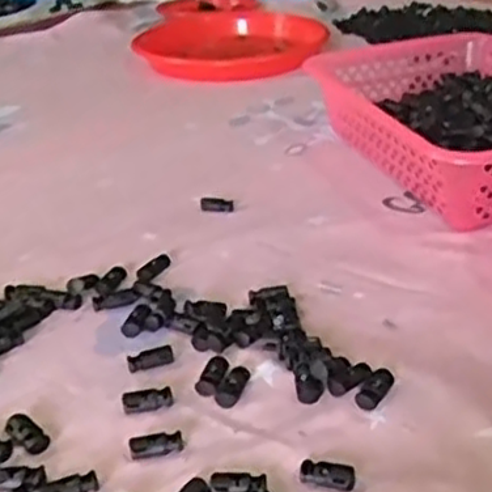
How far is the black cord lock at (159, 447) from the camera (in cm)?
43.9
